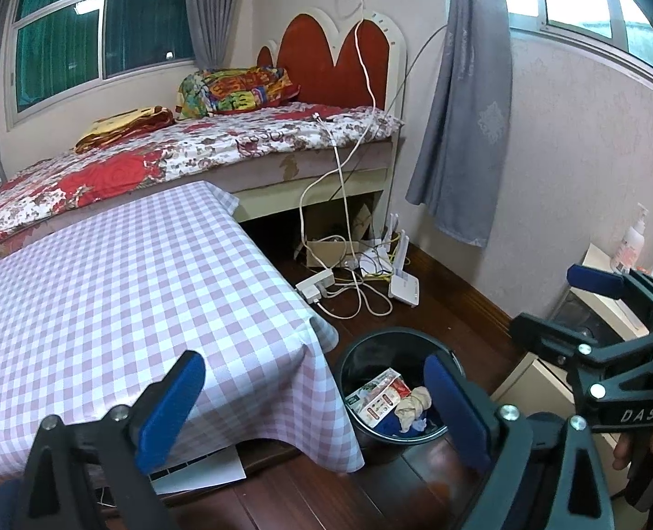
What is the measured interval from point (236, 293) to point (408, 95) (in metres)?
0.96

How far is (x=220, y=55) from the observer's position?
1.60 metres

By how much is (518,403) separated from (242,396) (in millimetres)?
555

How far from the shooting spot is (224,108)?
1.24 m

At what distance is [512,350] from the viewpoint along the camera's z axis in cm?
78.2

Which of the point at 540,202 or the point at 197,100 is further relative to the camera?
the point at 197,100

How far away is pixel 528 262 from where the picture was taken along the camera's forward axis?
0.70 m

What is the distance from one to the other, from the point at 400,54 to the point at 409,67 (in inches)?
2.28

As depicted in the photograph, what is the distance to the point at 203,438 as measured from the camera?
0.859 feet

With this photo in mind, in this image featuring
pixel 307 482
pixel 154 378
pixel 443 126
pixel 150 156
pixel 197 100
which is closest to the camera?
pixel 154 378

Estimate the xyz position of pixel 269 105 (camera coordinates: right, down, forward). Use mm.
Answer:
(-293, -860, 1316)

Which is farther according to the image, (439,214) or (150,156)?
(439,214)

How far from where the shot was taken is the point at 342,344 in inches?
31.29

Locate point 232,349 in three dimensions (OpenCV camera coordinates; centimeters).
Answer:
(-8.7, 7.9, 24.3)

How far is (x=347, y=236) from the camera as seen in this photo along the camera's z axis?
1.16 m

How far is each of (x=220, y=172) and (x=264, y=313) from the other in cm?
53.0

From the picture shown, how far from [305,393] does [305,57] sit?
5.079 feet

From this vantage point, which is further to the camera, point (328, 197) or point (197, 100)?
point (197, 100)

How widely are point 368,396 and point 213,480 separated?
0.35 m

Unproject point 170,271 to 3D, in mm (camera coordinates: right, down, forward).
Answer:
(-208, 8, 336)

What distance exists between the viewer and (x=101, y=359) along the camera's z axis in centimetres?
21.5

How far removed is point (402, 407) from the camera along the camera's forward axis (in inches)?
19.01

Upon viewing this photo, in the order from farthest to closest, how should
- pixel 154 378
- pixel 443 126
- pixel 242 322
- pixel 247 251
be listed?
pixel 443 126 → pixel 247 251 → pixel 242 322 → pixel 154 378
